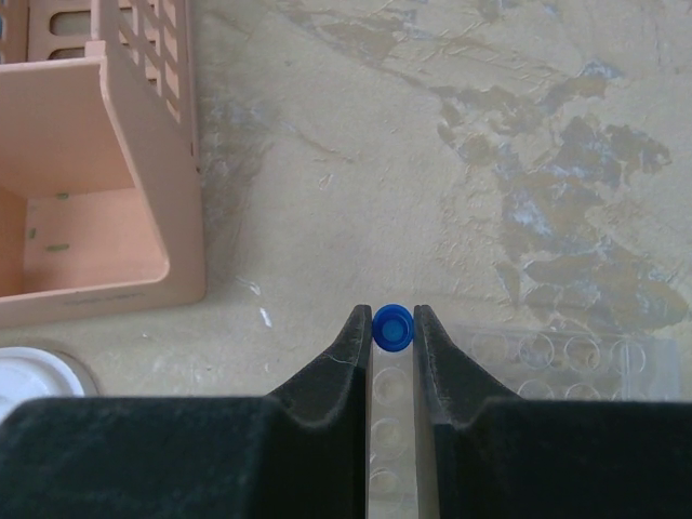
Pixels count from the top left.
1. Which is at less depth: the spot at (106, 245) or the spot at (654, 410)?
the spot at (654, 410)
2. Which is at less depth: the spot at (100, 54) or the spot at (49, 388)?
the spot at (100, 54)
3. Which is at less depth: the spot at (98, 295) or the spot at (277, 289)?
the spot at (98, 295)
